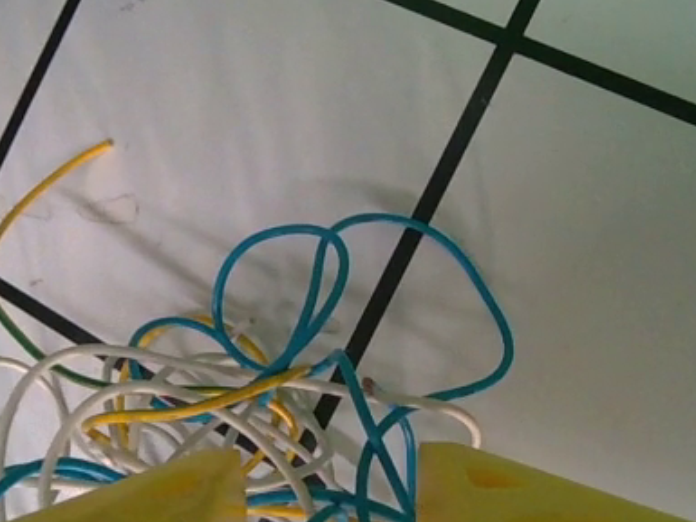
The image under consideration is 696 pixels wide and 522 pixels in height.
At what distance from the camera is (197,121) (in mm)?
160

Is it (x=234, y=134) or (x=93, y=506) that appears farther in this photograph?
(x=234, y=134)

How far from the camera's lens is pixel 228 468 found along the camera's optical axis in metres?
0.083

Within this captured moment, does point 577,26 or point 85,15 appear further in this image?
point 85,15

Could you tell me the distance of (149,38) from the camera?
163 mm

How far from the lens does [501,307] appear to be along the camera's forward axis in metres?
0.145

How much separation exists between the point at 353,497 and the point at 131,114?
98 millimetres

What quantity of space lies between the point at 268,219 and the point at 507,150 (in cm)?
5.2

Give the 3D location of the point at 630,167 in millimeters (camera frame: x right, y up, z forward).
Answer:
(55, 18, 141)

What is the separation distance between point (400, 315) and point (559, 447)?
0.130 ft

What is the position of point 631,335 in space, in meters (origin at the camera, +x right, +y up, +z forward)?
(0.054, -0.014, 0.140)

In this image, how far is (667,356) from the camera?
13.9 cm

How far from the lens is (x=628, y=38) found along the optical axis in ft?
0.465

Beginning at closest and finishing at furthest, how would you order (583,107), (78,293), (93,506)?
(93,506), (583,107), (78,293)

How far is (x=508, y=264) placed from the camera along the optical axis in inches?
5.71

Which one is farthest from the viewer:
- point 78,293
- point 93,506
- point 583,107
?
point 78,293

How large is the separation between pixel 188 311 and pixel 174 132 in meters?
0.041

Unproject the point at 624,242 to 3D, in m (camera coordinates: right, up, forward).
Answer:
(0.054, 0.004, 0.141)

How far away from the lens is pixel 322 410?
152 millimetres

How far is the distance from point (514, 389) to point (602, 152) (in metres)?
0.050

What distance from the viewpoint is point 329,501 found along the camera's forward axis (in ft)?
0.479

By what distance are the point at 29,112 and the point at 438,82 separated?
0.324ft
